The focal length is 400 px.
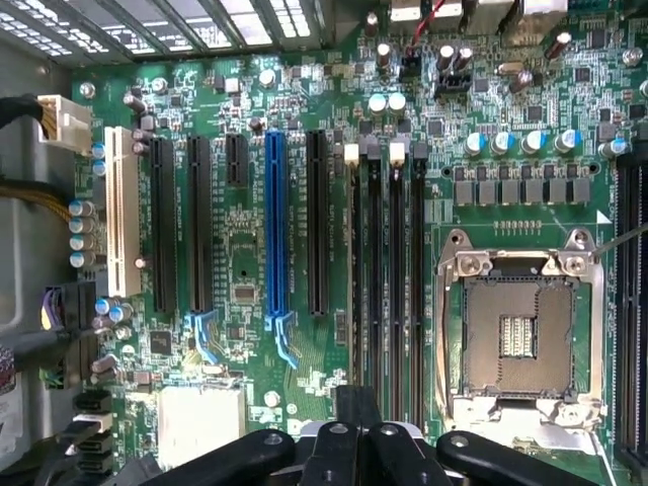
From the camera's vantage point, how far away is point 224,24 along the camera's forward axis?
0.585ft

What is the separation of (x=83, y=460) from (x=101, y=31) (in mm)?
220

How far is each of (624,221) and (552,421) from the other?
0.099 metres

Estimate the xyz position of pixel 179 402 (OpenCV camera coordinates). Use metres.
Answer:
(-0.074, 0.080, 0.206)

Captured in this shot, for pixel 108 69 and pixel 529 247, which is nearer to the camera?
pixel 529 247

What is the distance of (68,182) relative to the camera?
0.715 ft

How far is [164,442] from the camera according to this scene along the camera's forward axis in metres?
0.207

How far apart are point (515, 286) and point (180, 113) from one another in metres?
0.191

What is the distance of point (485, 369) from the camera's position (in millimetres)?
192

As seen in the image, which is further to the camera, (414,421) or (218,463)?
(414,421)

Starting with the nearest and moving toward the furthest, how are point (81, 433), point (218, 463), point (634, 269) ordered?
point (218, 463)
point (634, 269)
point (81, 433)

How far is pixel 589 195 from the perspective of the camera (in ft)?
0.589

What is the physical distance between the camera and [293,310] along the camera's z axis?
206mm

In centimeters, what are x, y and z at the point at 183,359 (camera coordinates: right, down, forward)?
(-7.5, 6.1, 21.4)

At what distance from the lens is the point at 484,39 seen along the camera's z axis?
18.9cm

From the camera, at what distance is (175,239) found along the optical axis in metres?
0.211

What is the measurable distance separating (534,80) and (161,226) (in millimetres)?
196

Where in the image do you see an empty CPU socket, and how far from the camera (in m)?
(521, 339), 0.191 m
